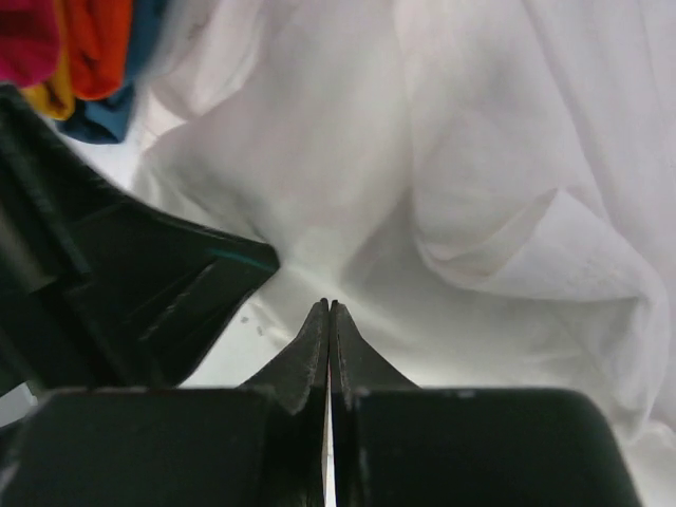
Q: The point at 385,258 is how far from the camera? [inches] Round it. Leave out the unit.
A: 7
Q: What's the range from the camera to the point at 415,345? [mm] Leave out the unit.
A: 164
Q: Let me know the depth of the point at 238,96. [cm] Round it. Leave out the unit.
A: 20
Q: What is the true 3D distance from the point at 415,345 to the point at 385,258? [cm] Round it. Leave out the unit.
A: 4
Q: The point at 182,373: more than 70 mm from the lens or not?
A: yes
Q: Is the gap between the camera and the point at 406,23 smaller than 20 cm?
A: yes
